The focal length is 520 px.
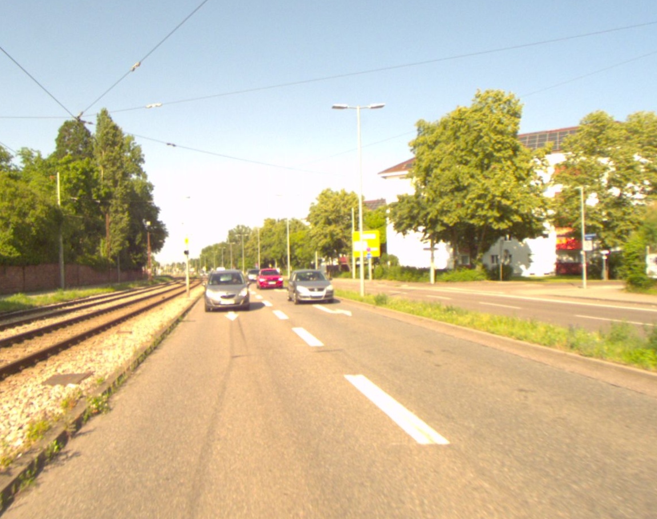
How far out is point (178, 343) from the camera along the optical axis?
11.6 metres

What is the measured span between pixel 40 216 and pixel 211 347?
2888 centimetres

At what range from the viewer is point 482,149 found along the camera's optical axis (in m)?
44.3

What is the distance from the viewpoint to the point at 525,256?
66.7 meters

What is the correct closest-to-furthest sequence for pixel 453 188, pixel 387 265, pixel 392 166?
pixel 453 188, pixel 387 265, pixel 392 166

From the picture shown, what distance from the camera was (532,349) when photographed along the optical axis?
979cm

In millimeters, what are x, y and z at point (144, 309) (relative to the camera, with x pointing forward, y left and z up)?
(21921, 8298, -2210)

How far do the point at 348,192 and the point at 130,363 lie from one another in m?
74.0

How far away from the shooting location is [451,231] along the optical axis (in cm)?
4667

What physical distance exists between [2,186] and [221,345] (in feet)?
103

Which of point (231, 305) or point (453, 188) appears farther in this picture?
point (453, 188)

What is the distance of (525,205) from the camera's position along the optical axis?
1660 inches

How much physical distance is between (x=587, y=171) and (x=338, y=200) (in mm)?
32730

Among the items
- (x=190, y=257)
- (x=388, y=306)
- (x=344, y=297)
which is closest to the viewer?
(x=388, y=306)

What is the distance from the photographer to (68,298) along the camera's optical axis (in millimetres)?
27796

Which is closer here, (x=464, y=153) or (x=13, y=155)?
(x=464, y=153)

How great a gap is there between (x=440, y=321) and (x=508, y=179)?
29956 mm

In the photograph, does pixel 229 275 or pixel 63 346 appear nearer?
pixel 63 346

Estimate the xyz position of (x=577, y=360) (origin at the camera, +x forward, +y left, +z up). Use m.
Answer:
(8.78, -3.60, -1.54)

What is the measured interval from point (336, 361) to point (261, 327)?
18.2 ft

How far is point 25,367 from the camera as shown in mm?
7839

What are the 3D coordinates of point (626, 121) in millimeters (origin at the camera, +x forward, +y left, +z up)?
(50256, -24027, 11493)

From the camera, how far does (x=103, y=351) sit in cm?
1026
